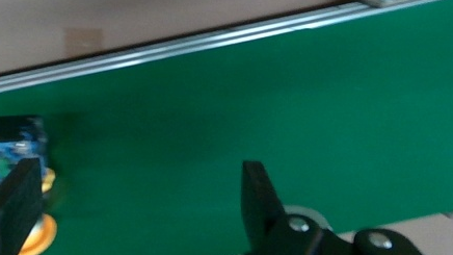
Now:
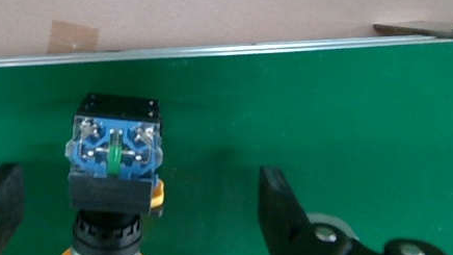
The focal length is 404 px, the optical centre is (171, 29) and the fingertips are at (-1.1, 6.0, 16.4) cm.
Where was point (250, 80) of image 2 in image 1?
[223, 67]
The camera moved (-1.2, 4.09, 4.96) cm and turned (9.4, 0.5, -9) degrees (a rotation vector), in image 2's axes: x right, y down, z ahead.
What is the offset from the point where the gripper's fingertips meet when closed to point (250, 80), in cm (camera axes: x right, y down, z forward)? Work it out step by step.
Match in image 1: (223, 67)
Lens distortion: small
Corrected for the turn = (223, 67) rotated by (-9.4, -0.5, 9) degrees = (209, 143)
Shift in y = 143 - 80 = 63 px
Pixels from centre = 143 - 29 = 114 px
Depth = (focal length * move down - pixels from centre * move ahead) / shift = (404 * 4.09 - 114 * 4.96) / 63 = (1652.36 - 565.44) / 63 = 1086.92 / 63 = 17.3 cm
Right of the camera = (x - centre x) * depth / focal length = (250 - 171) * 17.3 / 404 = 3.4 cm
Down from the camera = (y - centre y) * depth / focal length = (80 - 29) * 17.3 / 404 = 2.2 cm
From the fingertips = (right, down, depth) - fingertips = (3.4, 2.2, 17.3) - (-1.1, 6.0, 16.4) = (4.5, -3.8, 0.9) cm
Between the fingers? no
